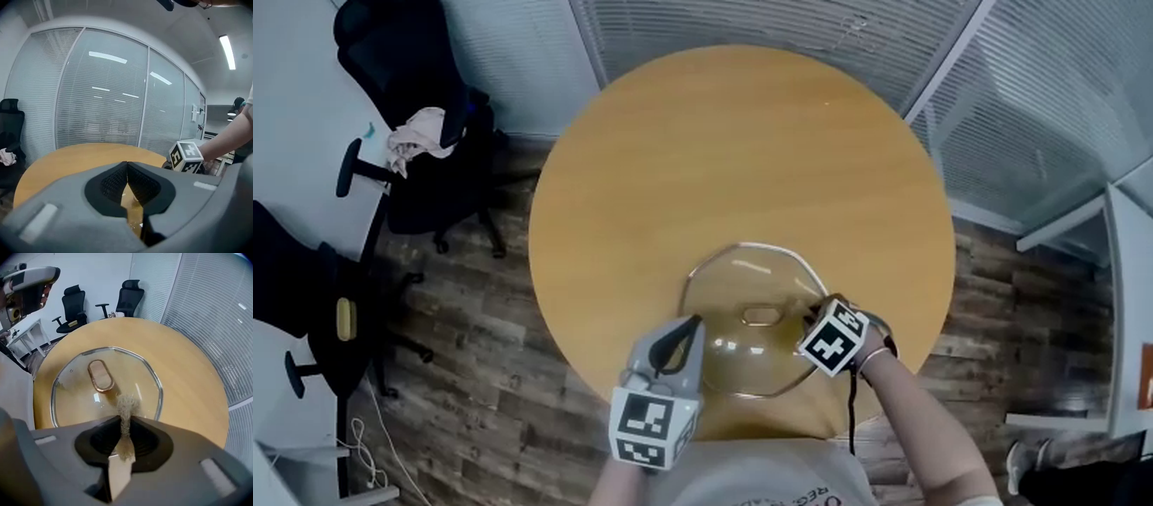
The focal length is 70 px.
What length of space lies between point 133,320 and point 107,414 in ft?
1.969

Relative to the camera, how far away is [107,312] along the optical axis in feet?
3.550

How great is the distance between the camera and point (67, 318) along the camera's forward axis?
1037mm

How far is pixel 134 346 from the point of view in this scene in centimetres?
29.7

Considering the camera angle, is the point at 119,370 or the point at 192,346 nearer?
the point at 119,370

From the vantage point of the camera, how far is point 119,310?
0.706 m

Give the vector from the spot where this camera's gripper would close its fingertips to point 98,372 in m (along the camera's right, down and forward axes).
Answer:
(-0.044, -0.065, 0.022)

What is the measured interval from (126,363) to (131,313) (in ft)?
3.734

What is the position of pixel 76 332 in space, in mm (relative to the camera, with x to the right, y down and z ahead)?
(-274, -258, 323)

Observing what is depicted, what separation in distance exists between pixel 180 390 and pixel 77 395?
1.014ft

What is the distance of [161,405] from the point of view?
0.184m

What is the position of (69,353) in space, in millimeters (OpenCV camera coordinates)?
(-222, -102, 241)

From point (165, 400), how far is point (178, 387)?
78 millimetres

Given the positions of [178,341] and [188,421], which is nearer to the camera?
[188,421]

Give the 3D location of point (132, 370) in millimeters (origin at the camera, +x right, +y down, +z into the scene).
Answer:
(17, -28, 228)

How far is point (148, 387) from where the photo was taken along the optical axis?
0.205 m

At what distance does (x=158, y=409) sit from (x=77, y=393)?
0.212 m

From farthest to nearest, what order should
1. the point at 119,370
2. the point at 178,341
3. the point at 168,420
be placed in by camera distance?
the point at 178,341
the point at 119,370
the point at 168,420

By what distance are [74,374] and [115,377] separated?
12.3 centimetres

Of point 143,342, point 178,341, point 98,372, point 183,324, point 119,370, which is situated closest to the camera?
point 98,372

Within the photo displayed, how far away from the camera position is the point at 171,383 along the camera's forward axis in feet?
0.739

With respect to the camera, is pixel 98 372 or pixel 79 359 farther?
pixel 79 359

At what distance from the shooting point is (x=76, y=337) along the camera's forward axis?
0.978 feet

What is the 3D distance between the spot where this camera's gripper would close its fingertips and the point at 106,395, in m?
0.086

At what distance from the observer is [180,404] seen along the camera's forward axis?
0.192 metres

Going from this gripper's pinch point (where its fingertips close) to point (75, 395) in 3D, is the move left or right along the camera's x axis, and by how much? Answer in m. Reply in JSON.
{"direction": "left", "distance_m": 0.123}

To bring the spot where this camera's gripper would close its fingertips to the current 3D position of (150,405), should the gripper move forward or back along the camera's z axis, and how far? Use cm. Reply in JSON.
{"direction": "forward", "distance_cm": 7.3}
